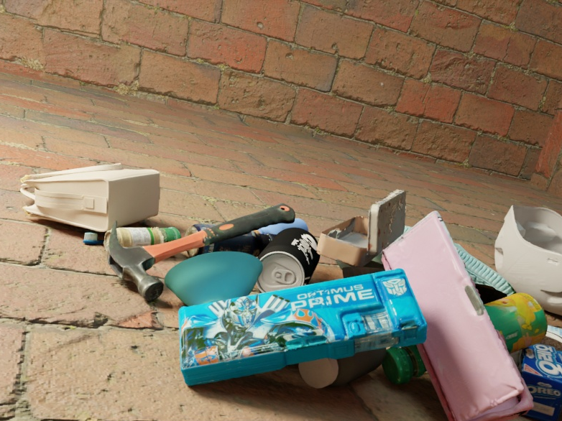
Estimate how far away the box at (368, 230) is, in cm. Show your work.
Edges: (318, 253), (405, 203)
Actual size across the line of sight ≈ 15.5 cm
Size in pixels = sqrt((405 - 318)^2 + (253 - 203)^2) = 100 px
Focal length ≈ 660 px
Distance = focal length * actual size / size in pixels = 660 * 15.5 / 100 = 102.3 cm
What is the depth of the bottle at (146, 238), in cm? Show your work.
Edges: (104, 236), (181, 236)
Actual size across the line of sight ≈ 11.1 cm
Size in pixels = 181 - 104 = 77 px
Distance = focal length * actual size / size in pixels = 660 * 11.1 / 77 = 95.1 cm
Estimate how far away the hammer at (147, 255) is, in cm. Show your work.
Edges: (107, 241), (294, 218)
Actual size across the line of sight ≈ 26.9 cm
Size in pixels = sqrt((294 - 107)^2 + (241 - 218)^2) = 188 px
Distance = focal length * actual size / size in pixels = 660 * 26.9 / 188 = 94.4 cm
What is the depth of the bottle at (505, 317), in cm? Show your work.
Edges: (382, 368), (544, 311)
Actual size across the line of sight ≈ 20.7 cm
Size in pixels = sqrt((544 - 382)^2 + (368 - 311)^2) = 172 px
Distance = focal length * actual size / size in pixels = 660 * 20.7 / 172 = 79.4 cm
